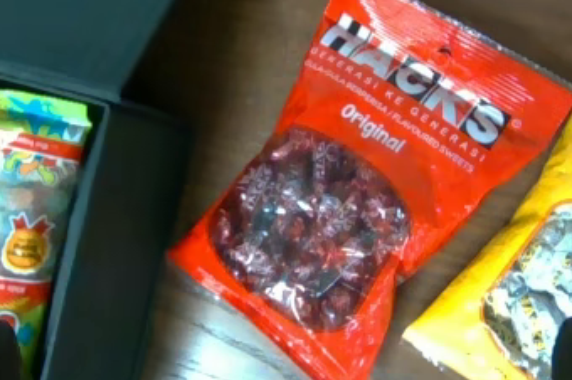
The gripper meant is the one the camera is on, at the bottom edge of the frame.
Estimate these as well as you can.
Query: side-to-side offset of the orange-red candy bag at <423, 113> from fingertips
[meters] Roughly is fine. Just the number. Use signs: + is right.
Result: +0.06
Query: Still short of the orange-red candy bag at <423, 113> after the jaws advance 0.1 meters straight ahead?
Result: yes
